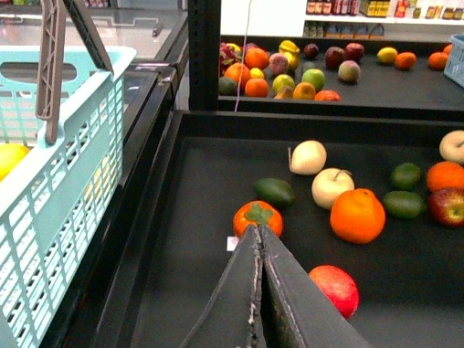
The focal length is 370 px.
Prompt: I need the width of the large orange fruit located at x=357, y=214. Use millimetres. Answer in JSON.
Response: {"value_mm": 95}

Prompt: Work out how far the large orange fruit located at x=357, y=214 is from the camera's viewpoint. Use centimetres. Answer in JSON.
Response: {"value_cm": 64.2}

